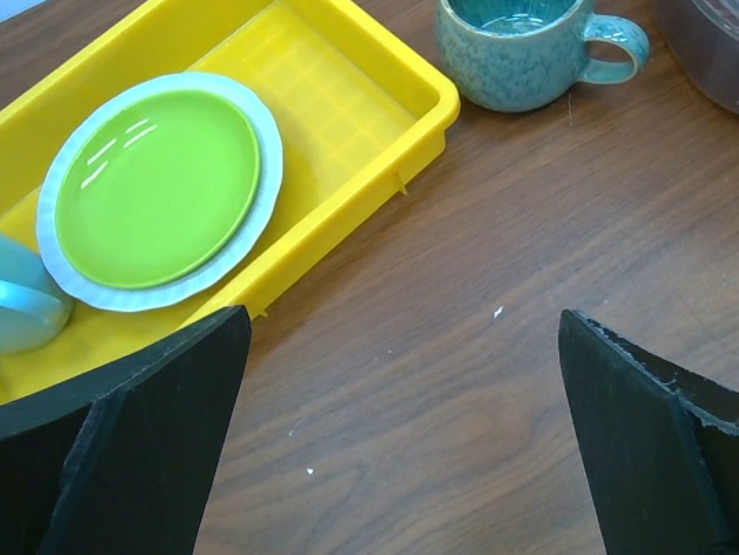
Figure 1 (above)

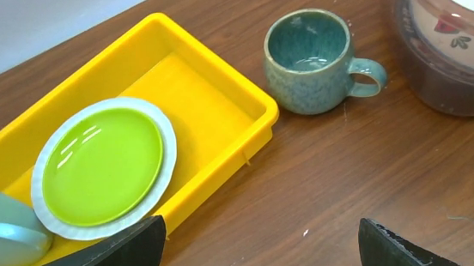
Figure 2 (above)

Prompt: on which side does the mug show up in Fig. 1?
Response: left

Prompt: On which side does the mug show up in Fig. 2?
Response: right

